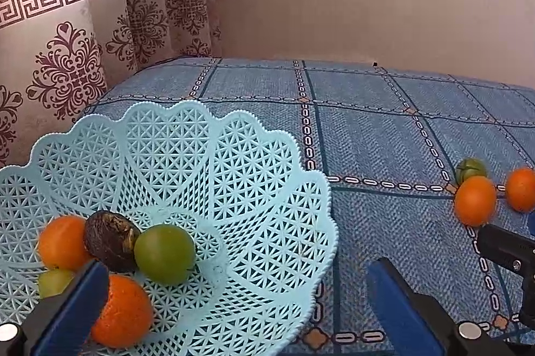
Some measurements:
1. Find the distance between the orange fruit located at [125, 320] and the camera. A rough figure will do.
The camera is 6 inches from the orange fruit located at [125, 320].
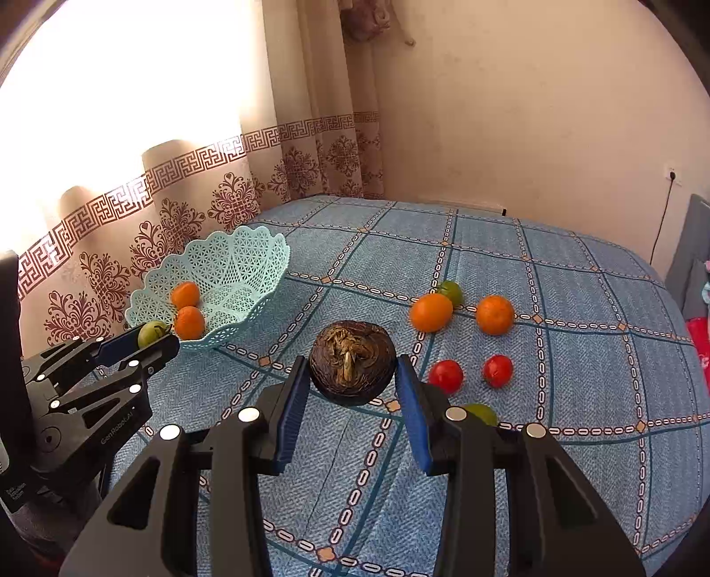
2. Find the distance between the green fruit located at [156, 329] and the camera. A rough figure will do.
The camera is 6 inches from the green fruit located at [156, 329].
